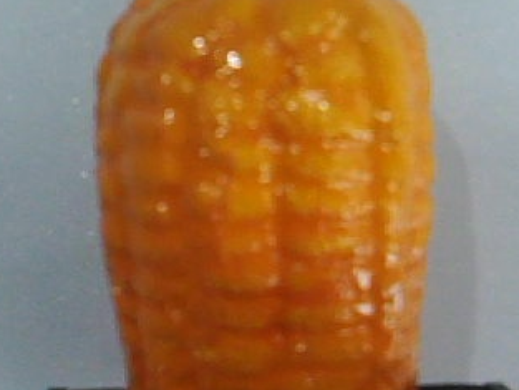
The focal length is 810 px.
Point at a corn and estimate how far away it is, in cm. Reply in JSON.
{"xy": [262, 112], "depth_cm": 8.5}
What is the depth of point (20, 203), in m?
0.14
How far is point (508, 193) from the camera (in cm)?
13.3
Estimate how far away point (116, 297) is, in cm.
9.6
